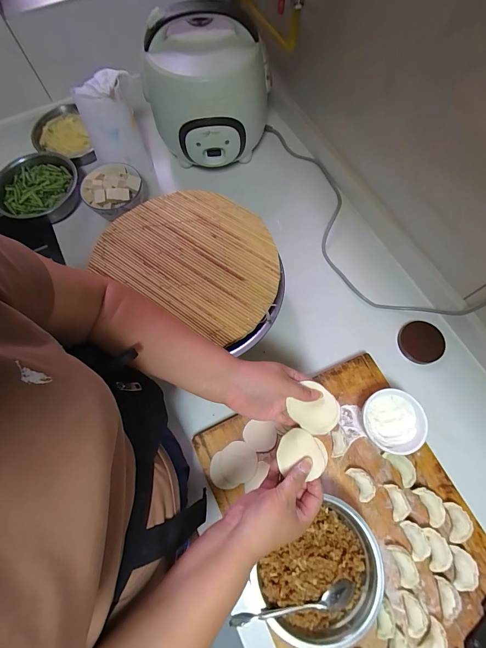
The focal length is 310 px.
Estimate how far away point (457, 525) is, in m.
0.46
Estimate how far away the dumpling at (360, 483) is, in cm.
48.9
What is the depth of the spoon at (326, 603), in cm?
40.8
